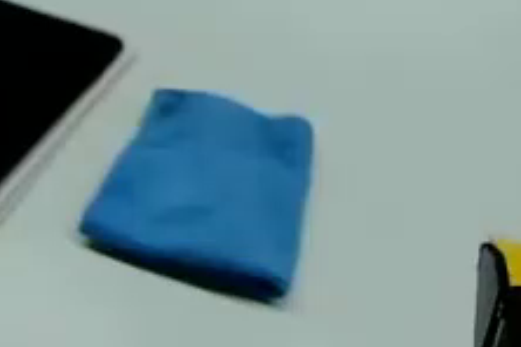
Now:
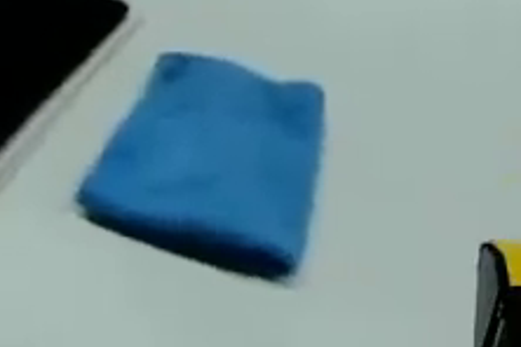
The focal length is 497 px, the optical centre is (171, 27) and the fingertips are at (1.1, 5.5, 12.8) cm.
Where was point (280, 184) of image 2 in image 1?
[273, 213]
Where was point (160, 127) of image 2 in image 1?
[157, 160]
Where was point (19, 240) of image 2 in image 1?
[21, 267]
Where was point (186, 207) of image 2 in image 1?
[184, 236]
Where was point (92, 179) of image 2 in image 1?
[93, 209]
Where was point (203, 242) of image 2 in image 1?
[199, 269]
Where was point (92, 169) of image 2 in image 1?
[93, 200]
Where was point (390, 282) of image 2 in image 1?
[380, 305]
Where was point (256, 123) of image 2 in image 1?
[250, 156]
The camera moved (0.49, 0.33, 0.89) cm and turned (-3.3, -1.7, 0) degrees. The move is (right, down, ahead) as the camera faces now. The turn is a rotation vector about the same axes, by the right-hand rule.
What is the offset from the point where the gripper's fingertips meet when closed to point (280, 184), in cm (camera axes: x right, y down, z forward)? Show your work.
Same point in image 1: (273, 213)
Lens distortion: too large to triangulate
Depth ≈ 18.9 cm
Right of the camera ≈ 4.3 cm
Down from the camera ≈ 6.3 cm
From the fingertips = (right, down, depth) - fingertips = (4.3, 6.3, 18.9) - (1.1, 5.5, 12.8) = (3.2, 0.8, 6.1) cm
If I closed now, would that point be between the fingertips? no
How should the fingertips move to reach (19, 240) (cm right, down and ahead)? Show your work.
Same point in image 1: (21, 267)
Lens distortion: too large to triangulate
Depth ≈ 18.0 cm
Right of the camera ≈ -6.1 cm
Down from the camera ≈ 8.6 cm
From the fingertips = (right, down, depth) - fingertips = (-6.1, 8.6, 18.0) - (1.1, 5.5, 12.8) = (-7.2, 3.1, 5.2) cm
If I closed now, would that point be between the fingertips? no
